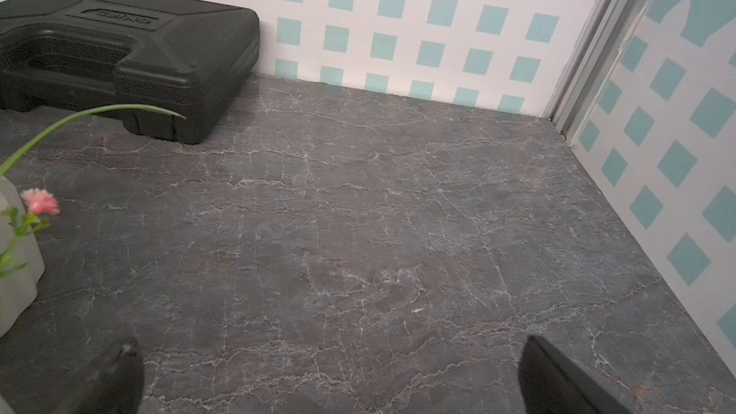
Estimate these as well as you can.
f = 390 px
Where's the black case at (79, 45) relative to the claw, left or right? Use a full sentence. To line up with the black case at (79, 45), the gripper must shift left.
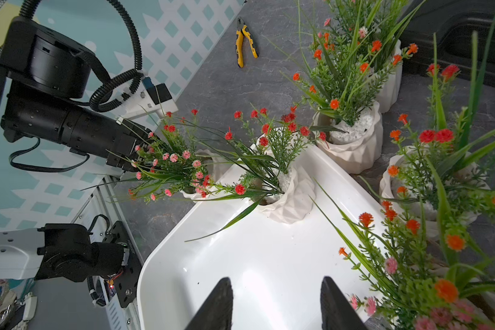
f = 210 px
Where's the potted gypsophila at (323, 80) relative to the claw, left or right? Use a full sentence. To line up with the potted gypsophila at (323, 80), the gripper must shift right.
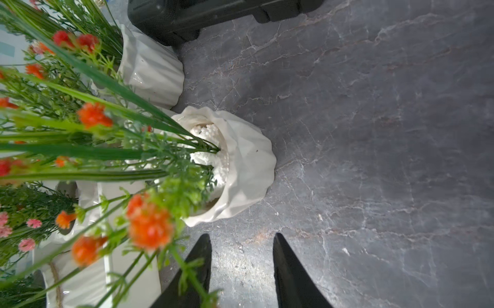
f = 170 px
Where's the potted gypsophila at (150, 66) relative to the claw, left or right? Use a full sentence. To line up with the potted gypsophila at (150, 66), the gripper must shift left.
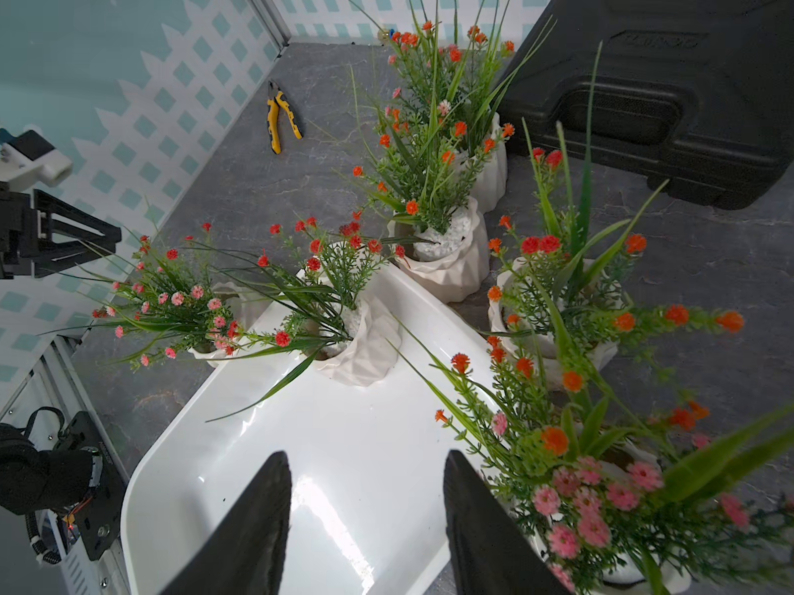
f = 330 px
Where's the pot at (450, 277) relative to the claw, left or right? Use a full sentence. To line up with the pot at (450, 277), the gripper must shift right.
